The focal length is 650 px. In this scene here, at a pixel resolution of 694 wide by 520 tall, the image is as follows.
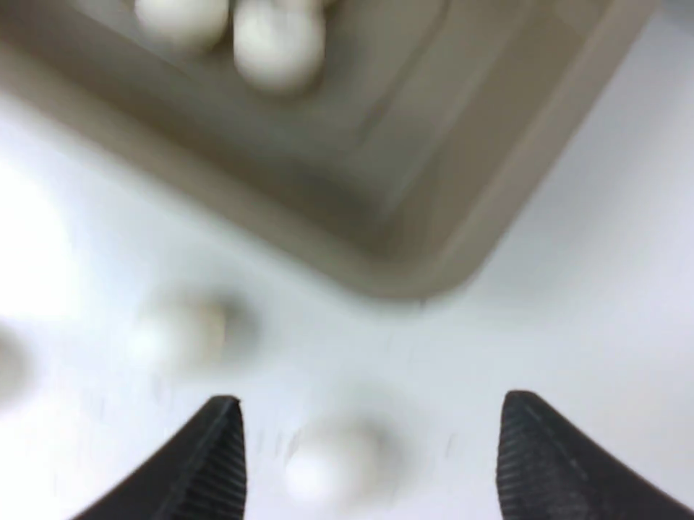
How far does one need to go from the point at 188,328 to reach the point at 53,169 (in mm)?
99

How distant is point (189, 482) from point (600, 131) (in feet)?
0.935

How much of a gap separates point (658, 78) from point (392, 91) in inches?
5.09

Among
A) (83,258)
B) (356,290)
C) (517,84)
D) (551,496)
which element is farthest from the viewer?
(83,258)

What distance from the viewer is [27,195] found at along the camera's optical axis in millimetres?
296

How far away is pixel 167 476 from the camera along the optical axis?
0.086 m

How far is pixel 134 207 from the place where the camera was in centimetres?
29.8

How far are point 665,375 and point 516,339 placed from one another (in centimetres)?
7.4

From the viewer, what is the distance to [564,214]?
12.23 inches

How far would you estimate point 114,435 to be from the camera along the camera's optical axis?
29.4 centimetres

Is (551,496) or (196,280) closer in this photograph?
(551,496)

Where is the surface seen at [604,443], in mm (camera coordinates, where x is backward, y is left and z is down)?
(-307, -121, 86)

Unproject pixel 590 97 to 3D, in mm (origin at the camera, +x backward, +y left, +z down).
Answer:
(-221, -82, -55)

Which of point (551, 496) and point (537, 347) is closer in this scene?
point (551, 496)

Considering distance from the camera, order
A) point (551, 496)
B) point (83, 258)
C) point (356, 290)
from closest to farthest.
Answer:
point (551, 496), point (356, 290), point (83, 258)

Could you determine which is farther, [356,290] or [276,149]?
[276,149]

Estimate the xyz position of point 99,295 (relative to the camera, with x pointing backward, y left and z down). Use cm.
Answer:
(-29.6, 11.1, 1.6)

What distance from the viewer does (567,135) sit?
21.9 centimetres

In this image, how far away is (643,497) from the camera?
3.10 inches

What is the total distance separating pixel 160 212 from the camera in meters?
0.299

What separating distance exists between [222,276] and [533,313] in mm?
145

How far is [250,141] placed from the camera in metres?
0.303

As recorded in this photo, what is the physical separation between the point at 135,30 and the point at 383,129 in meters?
0.122
